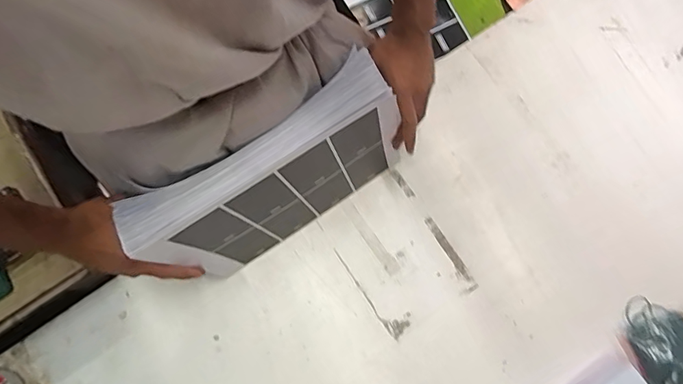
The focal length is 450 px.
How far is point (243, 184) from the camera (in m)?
0.548
